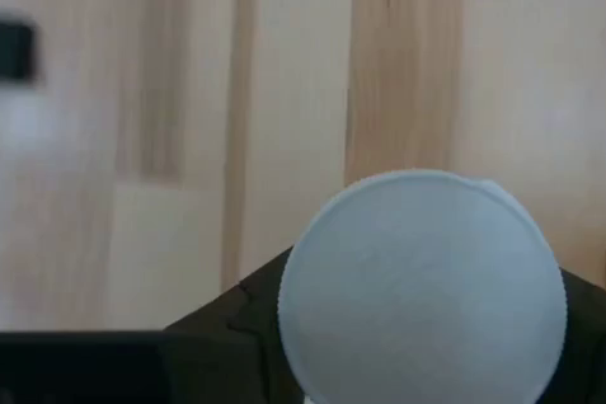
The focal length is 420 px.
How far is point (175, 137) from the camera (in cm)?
14.9
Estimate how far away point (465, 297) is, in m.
0.06
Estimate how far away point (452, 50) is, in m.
0.14
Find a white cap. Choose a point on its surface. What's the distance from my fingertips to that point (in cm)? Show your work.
Where the fingertips would meet: at (401, 248), depth ≈ 10.9 cm
White cap: at (424, 300), depth ≈ 6.3 cm
Ahead = object depth − fingertip depth = 6.3 − 10.9 = -4.6 cm
Right of the fingertips ≈ -0.1 cm
Down from the fingertips ≈ 0.0 cm
Total distance = √(ahead² + right² + down²) = √((-4.6)² + (-0.1)² + 0.0²) = 4.6 cm
